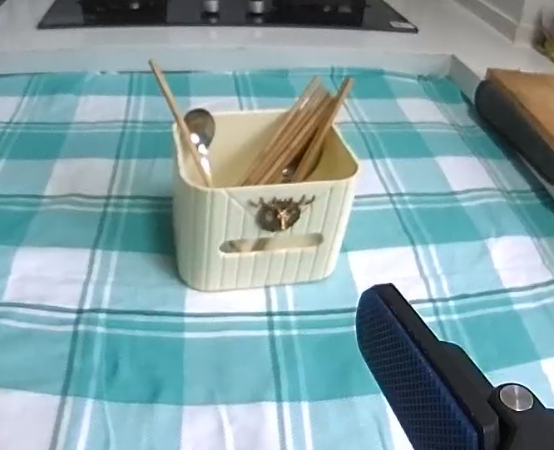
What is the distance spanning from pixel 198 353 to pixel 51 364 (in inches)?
4.96

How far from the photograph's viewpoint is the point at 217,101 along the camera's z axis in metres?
0.77

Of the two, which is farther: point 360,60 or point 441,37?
point 441,37

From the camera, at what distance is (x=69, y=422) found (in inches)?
14.20

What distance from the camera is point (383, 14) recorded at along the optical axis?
3.336ft

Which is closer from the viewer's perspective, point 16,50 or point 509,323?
point 509,323

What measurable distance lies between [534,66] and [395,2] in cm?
39.2

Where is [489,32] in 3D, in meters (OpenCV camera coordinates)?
(0.502, -0.398, 1.034)

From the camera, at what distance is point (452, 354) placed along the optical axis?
0.09m

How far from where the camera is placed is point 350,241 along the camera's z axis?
0.57 metres

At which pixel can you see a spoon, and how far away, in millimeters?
(200, 129), 496 millimeters

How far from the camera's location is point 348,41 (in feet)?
2.90

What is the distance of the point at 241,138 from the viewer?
1.729ft

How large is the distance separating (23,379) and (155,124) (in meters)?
0.43

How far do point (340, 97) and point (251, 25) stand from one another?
0.47 meters

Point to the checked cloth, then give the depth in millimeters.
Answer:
(111, 388), 393 millimeters

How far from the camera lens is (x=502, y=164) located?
728 mm

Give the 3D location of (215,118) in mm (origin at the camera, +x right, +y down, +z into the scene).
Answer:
(-61, -107, 506)

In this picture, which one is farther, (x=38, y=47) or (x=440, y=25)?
(x=440, y=25)
